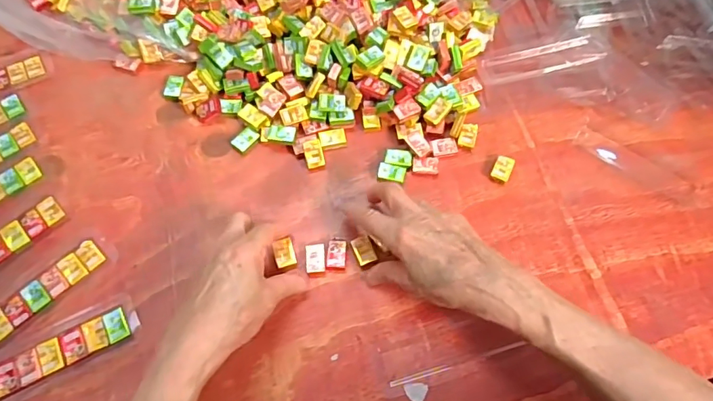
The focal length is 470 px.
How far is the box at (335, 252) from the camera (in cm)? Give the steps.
Edges: (337, 238), (335, 269)
Physical size: about 2.7 cm
Size in the image = sqrt((337 - 335)^2 + (269 - 238)^2) = 31 px
Depth = focal length * physical size / size in the image = 470 * 2.7 / 31 = 40.9 cm
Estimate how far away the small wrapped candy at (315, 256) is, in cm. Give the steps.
Edges: (314, 244), (315, 273)
Physical size: about 2.6 cm
Size in the image = sqrt((315 - 314)^2 + (273 - 244)^2) = 29 px
Depth = focal length * physical size / size in the image = 470 * 2.6 / 29 = 42.1 cm
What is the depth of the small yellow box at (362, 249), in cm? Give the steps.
Edges: (357, 236), (370, 265)
Physical size: about 2.8 cm
Size in the image = sqrt((370 - 357)^2 + (265 - 236)^2) = 32 px
Depth = focal length * physical size / size in the image = 470 * 2.8 / 32 = 41.1 cm
